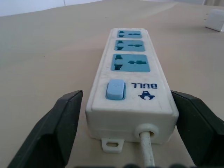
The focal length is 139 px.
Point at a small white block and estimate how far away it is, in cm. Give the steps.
Position in the image: (215, 19)
Edge pixels: (214, 9), (214, 29)
Span in the image = 29 - 9 = 20 px
Real span: about 4.3 cm
Distance from the camera = focal length * real span / span in the image = 139 * 4.3 / 20 = 29.9 cm
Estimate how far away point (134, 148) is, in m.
0.098
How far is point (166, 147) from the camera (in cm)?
9.8
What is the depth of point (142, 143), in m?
0.082
